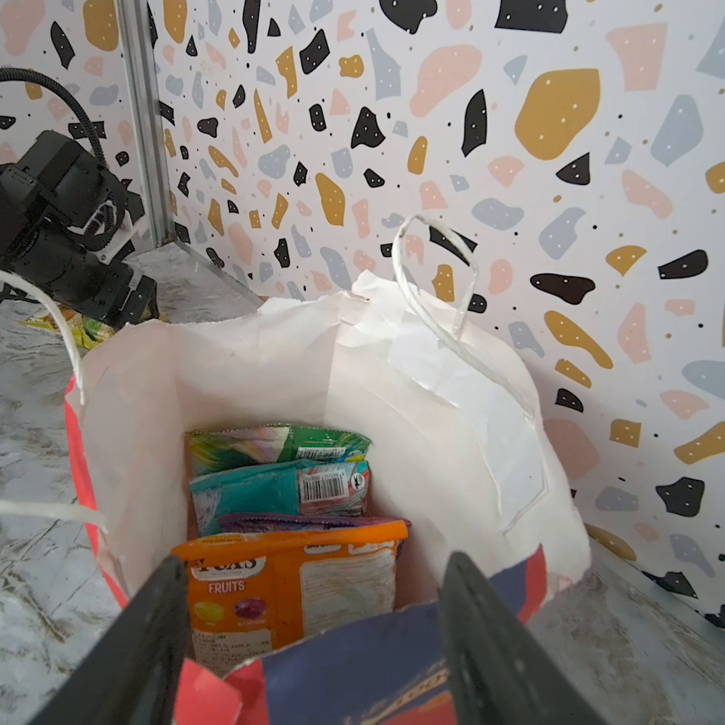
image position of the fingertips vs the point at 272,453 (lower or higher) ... lower
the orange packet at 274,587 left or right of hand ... left
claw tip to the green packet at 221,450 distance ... 10 inches
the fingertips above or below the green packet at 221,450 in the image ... below
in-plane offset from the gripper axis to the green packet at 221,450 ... 3 inches left, then 5 inches down
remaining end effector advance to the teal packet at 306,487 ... 7 inches
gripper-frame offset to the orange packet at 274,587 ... 1 inch left, then 6 inches down, then 4 inches forward
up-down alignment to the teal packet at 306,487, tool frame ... 6 inches down
